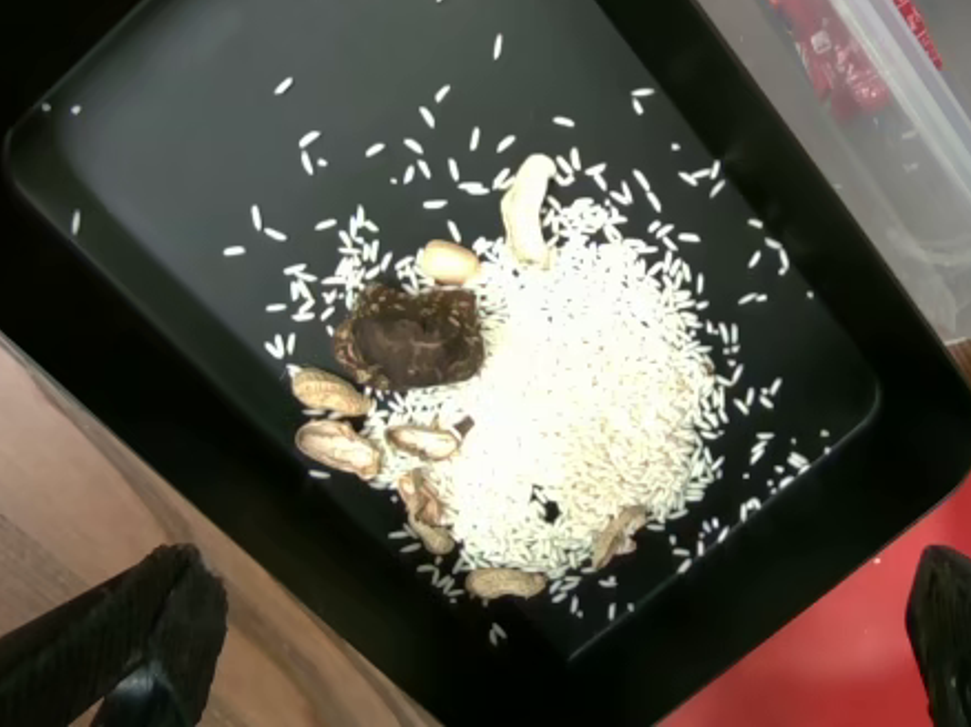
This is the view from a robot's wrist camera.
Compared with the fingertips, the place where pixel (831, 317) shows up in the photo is higher.
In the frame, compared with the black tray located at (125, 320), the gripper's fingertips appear lower.
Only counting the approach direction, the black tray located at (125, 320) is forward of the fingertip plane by 0.123 meters.
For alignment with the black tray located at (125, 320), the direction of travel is left.
